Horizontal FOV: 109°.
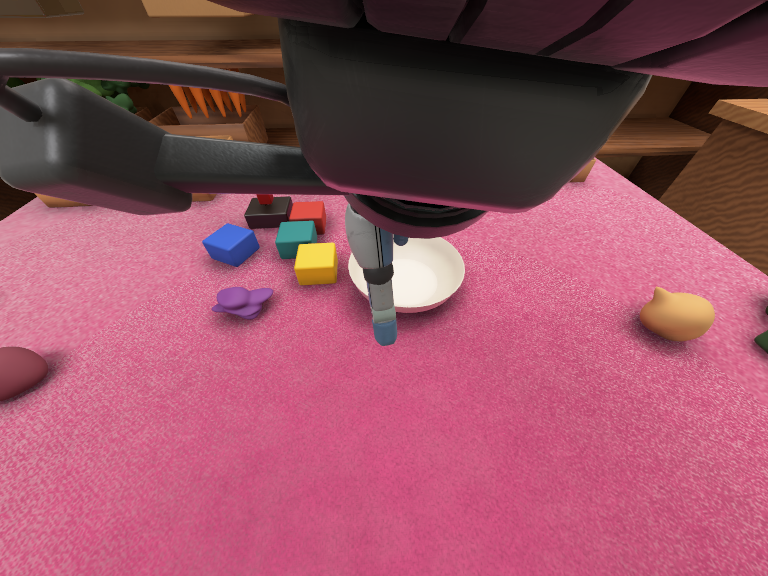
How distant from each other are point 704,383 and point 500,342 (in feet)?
1.163

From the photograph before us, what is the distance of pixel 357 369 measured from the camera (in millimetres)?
518

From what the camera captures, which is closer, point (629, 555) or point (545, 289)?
point (629, 555)

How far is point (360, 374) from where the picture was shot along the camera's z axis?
0.511 m

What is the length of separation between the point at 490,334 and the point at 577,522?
29.9 cm

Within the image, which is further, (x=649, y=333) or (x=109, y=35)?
(x=109, y=35)

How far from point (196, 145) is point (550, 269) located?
791 mm

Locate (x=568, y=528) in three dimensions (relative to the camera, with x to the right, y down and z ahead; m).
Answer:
(0.244, 0.318, 0.365)

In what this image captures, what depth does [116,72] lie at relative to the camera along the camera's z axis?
4.3 cm

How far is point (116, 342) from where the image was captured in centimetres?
55.7

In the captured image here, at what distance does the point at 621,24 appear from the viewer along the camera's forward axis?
2.4 cm

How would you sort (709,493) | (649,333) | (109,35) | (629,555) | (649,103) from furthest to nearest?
(649,103), (109,35), (649,333), (709,493), (629,555)

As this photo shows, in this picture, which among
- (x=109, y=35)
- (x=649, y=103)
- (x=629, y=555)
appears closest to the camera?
(x=629, y=555)

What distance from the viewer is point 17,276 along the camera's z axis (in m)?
0.685

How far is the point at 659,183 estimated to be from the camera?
2368 millimetres

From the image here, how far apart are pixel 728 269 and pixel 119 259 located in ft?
5.156

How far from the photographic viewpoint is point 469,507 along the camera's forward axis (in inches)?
14.97

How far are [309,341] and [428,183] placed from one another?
538 millimetres

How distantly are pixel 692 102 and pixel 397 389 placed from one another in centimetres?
323.6

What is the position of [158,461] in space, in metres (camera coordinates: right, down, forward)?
(-0.340, 0.262, 0.417)

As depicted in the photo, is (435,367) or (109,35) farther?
(109,35)

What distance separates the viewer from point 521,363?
20.73 inches

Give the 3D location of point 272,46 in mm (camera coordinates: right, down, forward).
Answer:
(-608, -1316, 1508)
